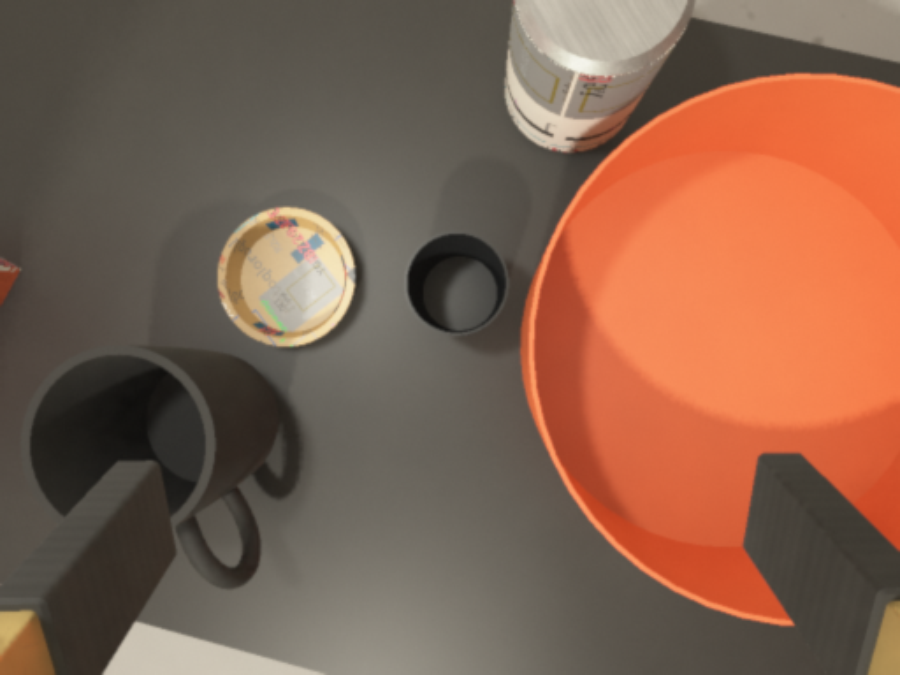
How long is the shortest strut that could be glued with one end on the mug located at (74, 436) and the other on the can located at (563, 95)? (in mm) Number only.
202

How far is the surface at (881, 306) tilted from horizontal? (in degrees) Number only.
0

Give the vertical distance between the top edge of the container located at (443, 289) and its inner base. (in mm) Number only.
58

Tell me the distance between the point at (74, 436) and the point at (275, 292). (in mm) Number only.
125

